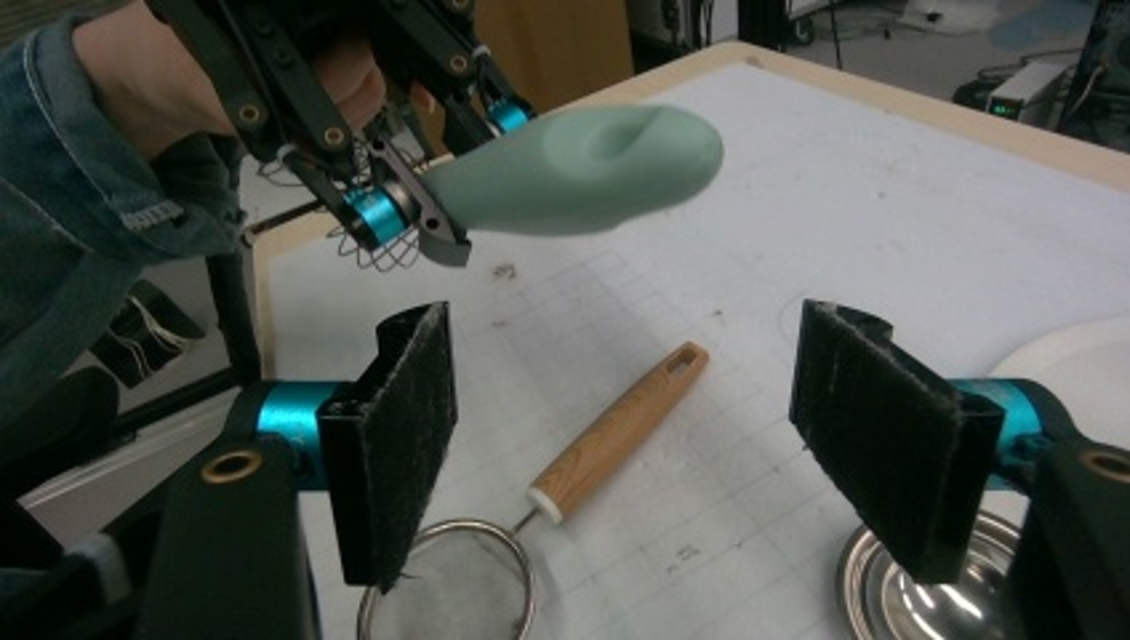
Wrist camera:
<question>Reading the picture downward from its upper edge, which comes last, the wooden handle located at 587,462 or the mint-green handle located at 598,166?</question>
<answer>the wooden handle</answer>
<question>Treated as a south-up map, would the wooden handle located at 587,462 lie to the north of the mint-green handle located at 598,166?</question>
<answer>yes</answer>
